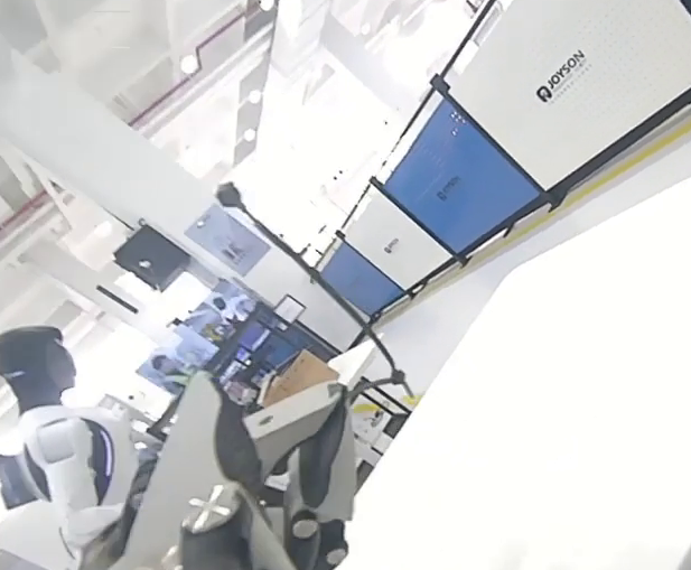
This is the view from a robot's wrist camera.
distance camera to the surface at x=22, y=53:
5.1 m
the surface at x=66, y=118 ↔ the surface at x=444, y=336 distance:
3.4 m
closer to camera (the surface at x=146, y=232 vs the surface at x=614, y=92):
the surface at x=614, y=92
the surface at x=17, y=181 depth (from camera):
5.6 m
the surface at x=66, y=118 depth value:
4.7 m
